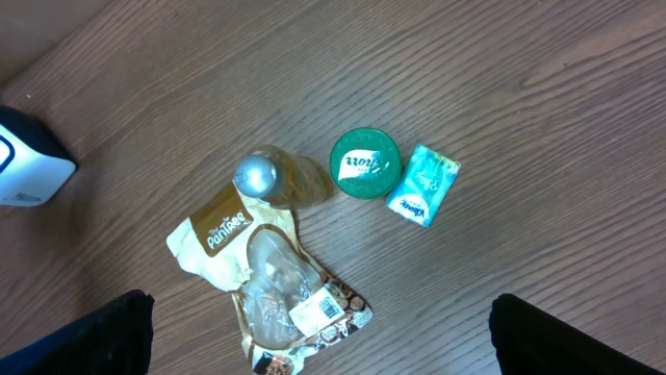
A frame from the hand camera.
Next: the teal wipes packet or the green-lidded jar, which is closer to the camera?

green-lidded jar

